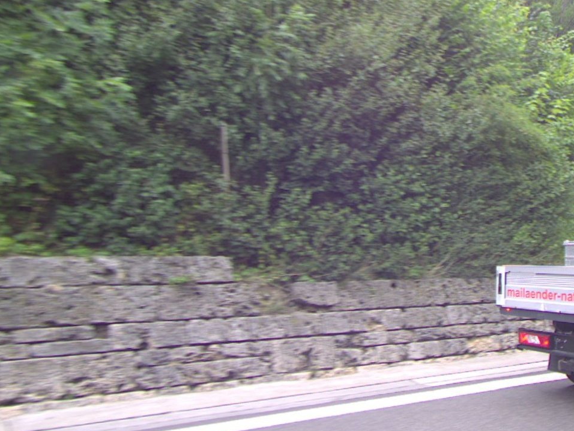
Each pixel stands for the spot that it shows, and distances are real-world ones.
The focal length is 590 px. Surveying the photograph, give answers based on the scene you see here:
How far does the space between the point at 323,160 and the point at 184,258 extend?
2.17 meters

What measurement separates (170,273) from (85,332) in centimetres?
99

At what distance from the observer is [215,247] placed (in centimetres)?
736

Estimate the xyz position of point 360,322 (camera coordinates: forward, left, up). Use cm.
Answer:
(723, -92, -127)

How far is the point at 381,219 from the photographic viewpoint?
25.8ft

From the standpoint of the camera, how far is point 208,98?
7.39m

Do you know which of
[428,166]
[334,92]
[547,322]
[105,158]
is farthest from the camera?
[428,166]

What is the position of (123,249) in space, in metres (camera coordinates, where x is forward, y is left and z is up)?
(6.37, 1.68, -0.35)

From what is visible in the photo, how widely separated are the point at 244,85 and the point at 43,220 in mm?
2712

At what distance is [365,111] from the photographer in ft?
25.8

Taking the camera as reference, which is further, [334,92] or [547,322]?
[334,92]

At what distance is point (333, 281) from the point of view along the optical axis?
721cm

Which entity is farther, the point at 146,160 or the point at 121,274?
the point at 146,160

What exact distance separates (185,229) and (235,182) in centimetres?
102

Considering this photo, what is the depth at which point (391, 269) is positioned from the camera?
778 centimetres

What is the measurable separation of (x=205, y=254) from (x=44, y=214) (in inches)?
68.1

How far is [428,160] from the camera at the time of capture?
8274mm

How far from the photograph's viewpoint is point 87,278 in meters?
6.10

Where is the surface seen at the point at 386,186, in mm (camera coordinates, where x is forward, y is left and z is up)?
(7893, -1353, 383)

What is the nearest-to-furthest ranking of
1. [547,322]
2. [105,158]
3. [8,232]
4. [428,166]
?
[547,322], [8,232], [105,158], [428,166]

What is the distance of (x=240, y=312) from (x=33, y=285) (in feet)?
6.75

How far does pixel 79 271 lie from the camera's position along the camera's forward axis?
20.0ft
